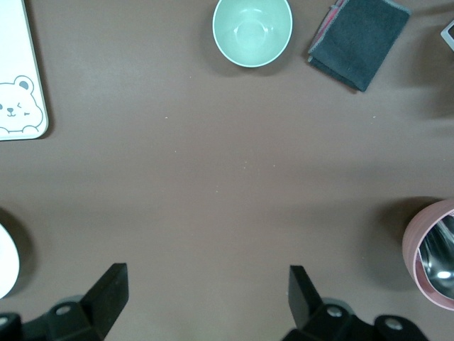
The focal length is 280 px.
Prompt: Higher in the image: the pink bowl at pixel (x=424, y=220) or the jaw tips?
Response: The pink bowl at pixel (x=424, y=220)

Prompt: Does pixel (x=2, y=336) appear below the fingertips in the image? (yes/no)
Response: Yes

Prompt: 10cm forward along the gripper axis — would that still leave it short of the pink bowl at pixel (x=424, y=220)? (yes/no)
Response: Yes

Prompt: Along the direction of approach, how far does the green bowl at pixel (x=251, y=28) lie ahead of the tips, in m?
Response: 0.317

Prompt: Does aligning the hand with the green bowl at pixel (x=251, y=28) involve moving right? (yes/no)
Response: Yes

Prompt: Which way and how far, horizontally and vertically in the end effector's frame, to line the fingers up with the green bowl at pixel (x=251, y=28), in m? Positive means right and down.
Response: [+0.051, -0.260]

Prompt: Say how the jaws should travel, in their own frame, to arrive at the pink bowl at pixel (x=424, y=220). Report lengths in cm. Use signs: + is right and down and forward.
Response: [+34.1, +5.5, +28.3]

